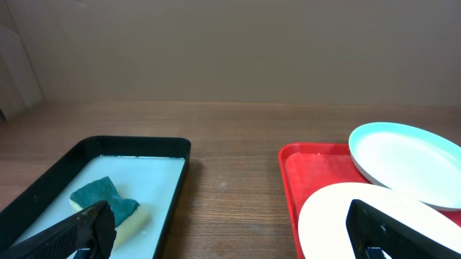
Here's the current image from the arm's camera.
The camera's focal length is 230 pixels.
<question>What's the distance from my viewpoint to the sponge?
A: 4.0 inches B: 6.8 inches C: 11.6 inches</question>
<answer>C: 11.6 inches</answer>
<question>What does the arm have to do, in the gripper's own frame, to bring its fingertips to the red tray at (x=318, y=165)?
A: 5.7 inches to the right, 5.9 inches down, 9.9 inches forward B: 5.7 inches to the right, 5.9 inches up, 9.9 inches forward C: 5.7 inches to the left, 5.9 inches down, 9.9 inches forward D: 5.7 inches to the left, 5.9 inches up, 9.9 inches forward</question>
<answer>A: 5.7 inches to the right, 5.9 inches down, 9.9 inches forward</answer>
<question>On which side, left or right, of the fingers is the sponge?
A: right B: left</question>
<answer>B: left</answer>
